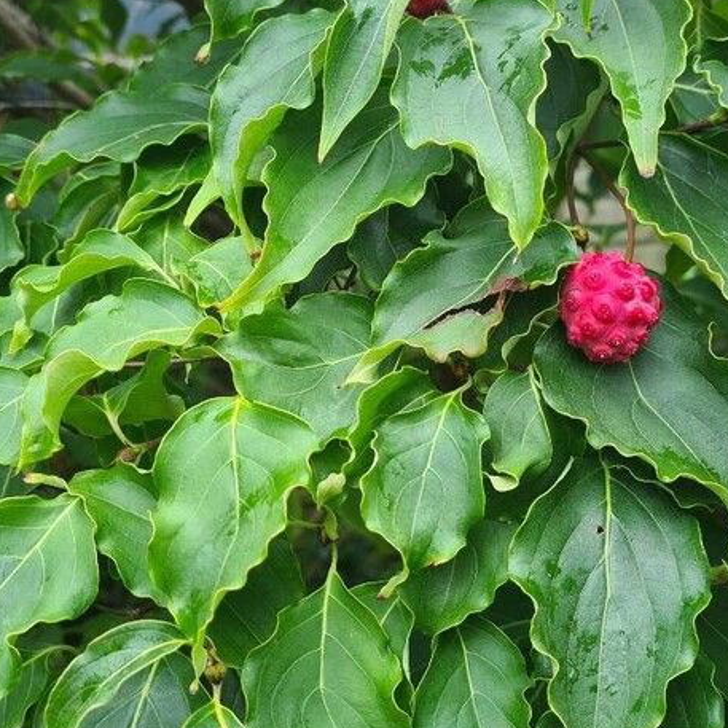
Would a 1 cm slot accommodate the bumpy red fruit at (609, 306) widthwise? no
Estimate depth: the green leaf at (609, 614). ~43.4 cm
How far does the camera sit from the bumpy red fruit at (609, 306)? ~44.3 cm
